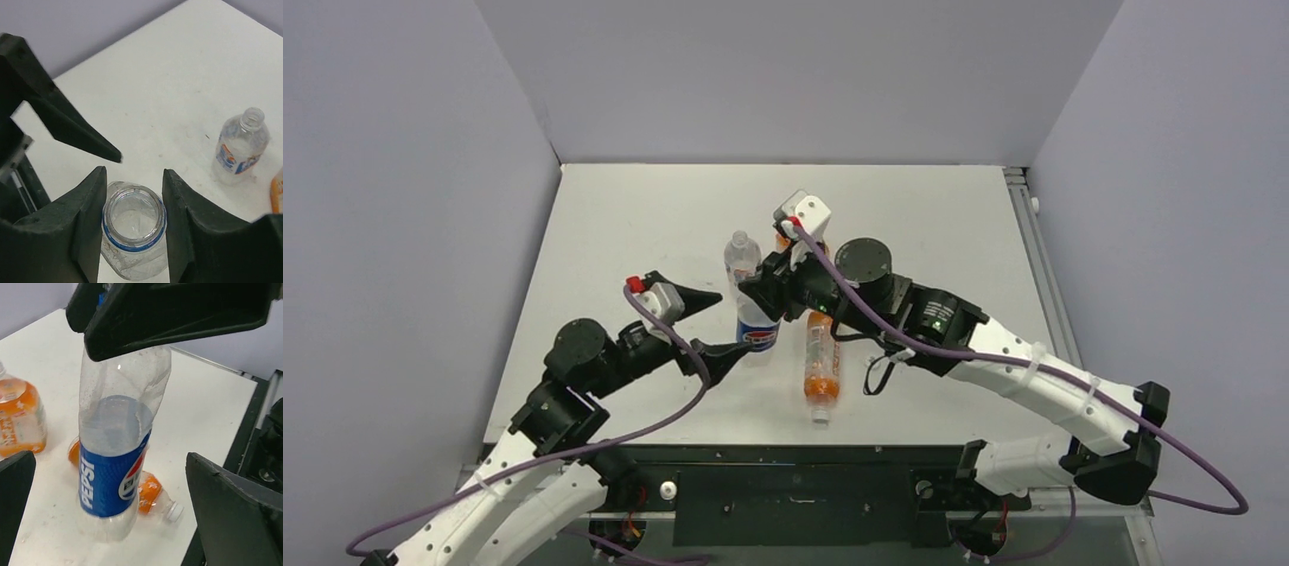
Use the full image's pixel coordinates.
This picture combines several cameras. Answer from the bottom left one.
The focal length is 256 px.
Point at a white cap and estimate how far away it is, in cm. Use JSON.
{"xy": [173, 511], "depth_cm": 40.1}
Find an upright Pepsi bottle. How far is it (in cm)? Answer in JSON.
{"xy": [114, 471], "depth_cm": 16.5}
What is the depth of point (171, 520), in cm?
40.8
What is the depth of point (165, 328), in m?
0.113
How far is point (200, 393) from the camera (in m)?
0.654
